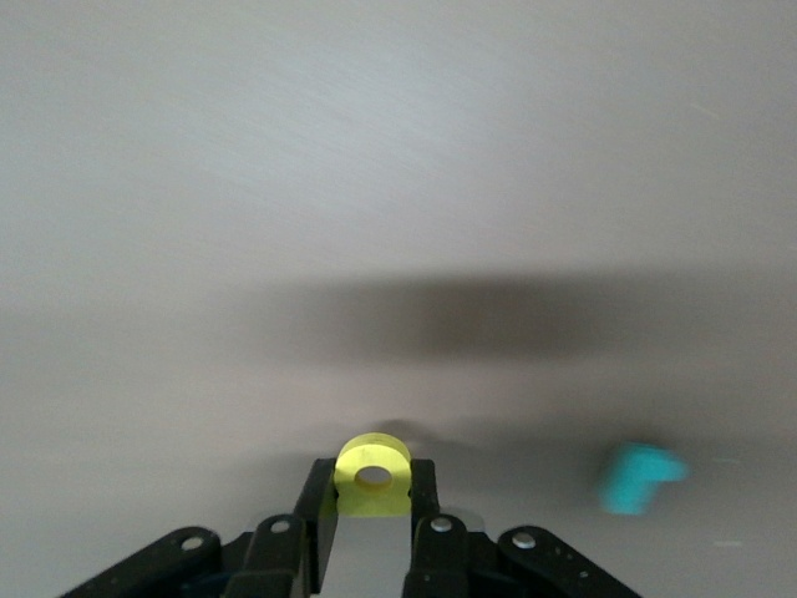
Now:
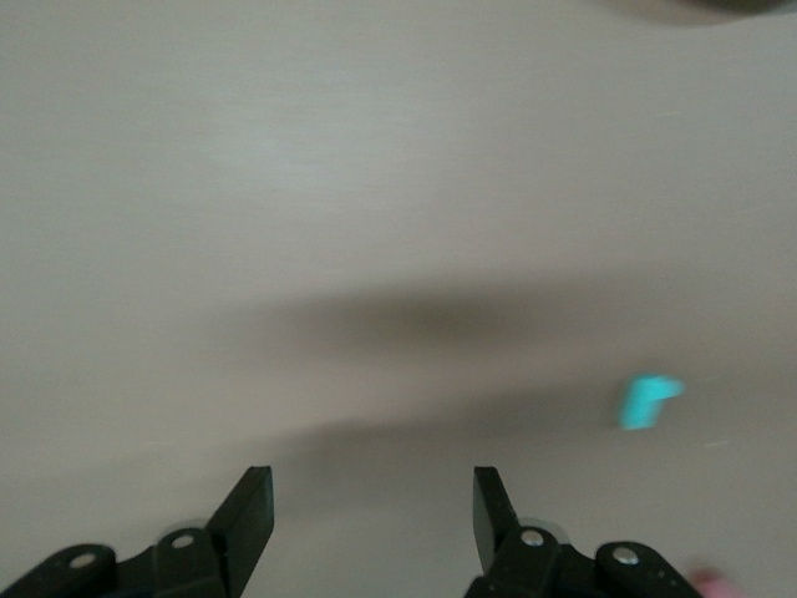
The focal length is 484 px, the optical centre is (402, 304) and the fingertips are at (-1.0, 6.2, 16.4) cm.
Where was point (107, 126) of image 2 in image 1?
out of view
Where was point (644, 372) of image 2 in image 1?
[640, 442]
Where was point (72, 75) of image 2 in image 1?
out of view
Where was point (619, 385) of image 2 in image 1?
[608, 452]
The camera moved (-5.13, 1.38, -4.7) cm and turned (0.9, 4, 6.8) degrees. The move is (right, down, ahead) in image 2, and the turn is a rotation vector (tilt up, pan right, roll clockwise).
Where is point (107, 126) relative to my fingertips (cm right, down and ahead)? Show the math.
Same point in image 1: out of view, so can't triangulate
Depth ~ 19.5 cm
Right of the camera ~ -12.0 cm
Down from the camera ~ -7.3 cm
Offset = (right, down, depth) - fingertips = (-12.0, -7.3, 19.5) - (-1.0, 6.2, 16.4) = (-11.0, -13.5, 3.1) cm
Between the fingers? no
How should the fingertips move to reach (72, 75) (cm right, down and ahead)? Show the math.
Same point in image 1: out of view, so can't triangulate
Depth ~ 19.1 cm
Right of the camera ~ -13.2 cm
Down from the camera ~ -9.1 cm
Offset = (right, down, depth) - fingertips = (-13.2, -9.1, 19.1) - (-1.0, 6.2, 16.4) = (-12.2, -15.3, 2.7) cm
Between the fingers? no
